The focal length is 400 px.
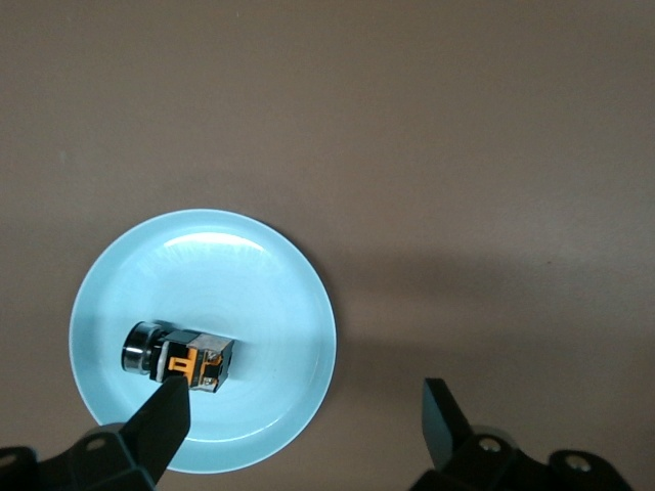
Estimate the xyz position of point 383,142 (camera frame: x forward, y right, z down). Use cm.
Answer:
(29.2, 3.9, -7.9)

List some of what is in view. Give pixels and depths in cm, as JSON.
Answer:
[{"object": "boxy orange switch", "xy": [185, 358], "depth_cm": 25.8}, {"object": "glossy round blue plate", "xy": [267, 276], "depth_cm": 28.7}]

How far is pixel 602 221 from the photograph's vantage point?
0.29 meters

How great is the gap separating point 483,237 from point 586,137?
108 mm

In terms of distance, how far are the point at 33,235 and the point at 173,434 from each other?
0.24m

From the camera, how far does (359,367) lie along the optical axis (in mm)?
295

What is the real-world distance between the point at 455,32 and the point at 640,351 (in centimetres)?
27.7

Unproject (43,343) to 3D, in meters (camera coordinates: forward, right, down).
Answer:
(0.291, -0.213, 0.069)

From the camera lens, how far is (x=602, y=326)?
296 millimetres

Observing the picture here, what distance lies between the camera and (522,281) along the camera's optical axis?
295 millimetres

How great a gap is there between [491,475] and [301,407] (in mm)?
208

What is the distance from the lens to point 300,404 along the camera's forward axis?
0.931 feet

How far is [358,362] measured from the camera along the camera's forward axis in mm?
295

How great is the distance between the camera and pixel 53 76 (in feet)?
0.94

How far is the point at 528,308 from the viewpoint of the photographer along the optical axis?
295 millimetres
